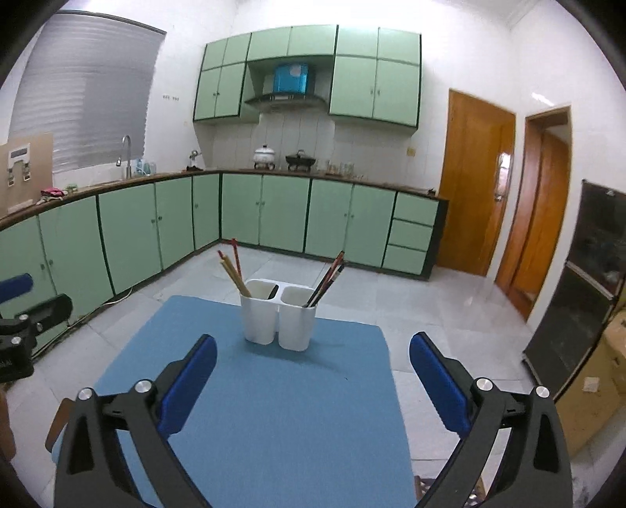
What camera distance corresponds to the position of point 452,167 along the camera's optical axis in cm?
208.3

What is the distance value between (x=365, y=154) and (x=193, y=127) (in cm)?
196.6

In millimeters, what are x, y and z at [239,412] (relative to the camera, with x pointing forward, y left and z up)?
(331, 122, -243)

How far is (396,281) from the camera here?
2.048m

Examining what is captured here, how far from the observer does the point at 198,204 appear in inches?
76.97

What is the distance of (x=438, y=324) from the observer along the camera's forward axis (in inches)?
58.31

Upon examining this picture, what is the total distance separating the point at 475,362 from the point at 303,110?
9.088ft

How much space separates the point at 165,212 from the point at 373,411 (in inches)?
72.85

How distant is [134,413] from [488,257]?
10.234 ft

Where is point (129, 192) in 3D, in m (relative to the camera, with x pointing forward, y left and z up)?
(1.178, 1.208, 0.485)

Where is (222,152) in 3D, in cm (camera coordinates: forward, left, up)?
(262.0, 114.1, 142.8)

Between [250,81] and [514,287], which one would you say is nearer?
[250,81]

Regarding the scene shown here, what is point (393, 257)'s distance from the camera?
6.805ft

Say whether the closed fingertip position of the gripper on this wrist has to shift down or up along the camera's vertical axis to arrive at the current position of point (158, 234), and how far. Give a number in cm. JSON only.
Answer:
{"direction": "up", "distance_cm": 27.3}

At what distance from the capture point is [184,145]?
213.9cm

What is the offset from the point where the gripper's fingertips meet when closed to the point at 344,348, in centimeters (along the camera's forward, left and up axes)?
(38.3, -6.9, -14.8)

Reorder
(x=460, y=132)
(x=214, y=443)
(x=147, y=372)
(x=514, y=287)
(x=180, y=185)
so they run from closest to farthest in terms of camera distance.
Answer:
(x=214, y=443) < (x=147, y=372) < (x=180, y=185) < (x=460, y=132) < (x=514, y=287)

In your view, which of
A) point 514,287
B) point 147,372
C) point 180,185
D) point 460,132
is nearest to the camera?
point 147,372

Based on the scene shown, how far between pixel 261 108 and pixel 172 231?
5.208 ft

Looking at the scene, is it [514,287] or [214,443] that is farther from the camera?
[514,287]

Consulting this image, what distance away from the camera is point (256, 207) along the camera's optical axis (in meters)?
2.214

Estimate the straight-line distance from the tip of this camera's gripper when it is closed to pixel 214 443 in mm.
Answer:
309

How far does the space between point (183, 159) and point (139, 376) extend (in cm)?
256.4

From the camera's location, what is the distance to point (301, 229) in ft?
7.198

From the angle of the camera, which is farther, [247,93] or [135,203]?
[247,93]

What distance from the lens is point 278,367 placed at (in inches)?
17.32

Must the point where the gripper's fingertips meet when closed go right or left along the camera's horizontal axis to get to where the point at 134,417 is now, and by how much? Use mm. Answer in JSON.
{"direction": "left", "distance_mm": 57}
